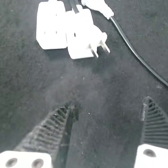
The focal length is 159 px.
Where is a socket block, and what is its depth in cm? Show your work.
Pixel: (51, 25)
Opposite edges: (36, 25), (65, 24)
Apparent size = √((65 − 36)² + (25 − 24)²) = 29 px
Real size ≈ 3.0 cm
Distance = focal length × real size / apparent size = 159 × 3.0 / 29 = 16.4 cm
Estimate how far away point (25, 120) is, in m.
0.17
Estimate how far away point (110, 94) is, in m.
0.17
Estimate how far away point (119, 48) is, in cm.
18.2
